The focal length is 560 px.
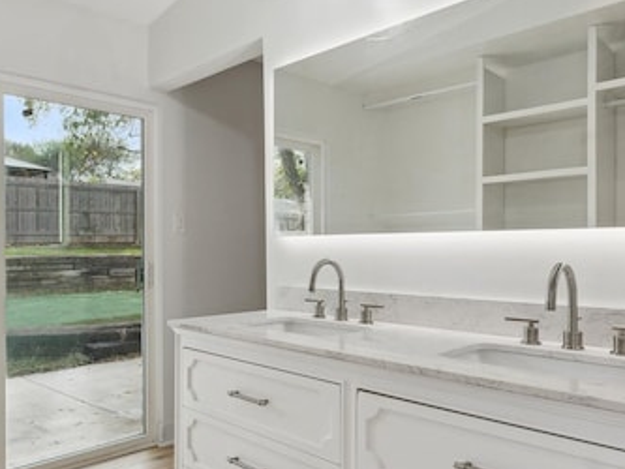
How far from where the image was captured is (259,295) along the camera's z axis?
3974mm

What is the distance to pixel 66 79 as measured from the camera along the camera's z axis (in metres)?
2.83

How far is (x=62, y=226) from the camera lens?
2.83m

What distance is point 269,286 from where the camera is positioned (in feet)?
8.37

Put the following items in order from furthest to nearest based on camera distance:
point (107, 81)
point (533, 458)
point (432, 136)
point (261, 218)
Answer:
1. point (261, 218)
2. point (107, 81)
3. point (432, 136)
4. point (533, 458)

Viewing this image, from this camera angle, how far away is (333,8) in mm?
2326

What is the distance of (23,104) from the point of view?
272 centimetres

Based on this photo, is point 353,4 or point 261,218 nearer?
point 353,4

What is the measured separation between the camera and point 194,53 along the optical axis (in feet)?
9.67

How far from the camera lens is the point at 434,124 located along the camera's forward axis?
2079mm

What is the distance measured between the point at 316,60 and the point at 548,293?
4.52 feet

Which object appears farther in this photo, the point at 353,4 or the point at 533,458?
the point at 353,4

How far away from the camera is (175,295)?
10.8 ft

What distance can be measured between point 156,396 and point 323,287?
1482 millimetres

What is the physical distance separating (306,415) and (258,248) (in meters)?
2.46

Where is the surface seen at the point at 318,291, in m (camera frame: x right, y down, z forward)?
(0.01, 0.24, 2.34)

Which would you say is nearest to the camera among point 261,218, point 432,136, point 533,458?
point 533,458

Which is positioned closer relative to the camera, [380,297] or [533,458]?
[533,458]

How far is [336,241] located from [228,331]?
75 centimetres

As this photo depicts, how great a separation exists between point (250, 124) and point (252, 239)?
0.79 metres

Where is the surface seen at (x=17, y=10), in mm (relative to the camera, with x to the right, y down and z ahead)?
(-1450, -1099, 2646)

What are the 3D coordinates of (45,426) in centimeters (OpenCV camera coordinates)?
(-141, 102, 274)

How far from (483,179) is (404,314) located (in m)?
0.53
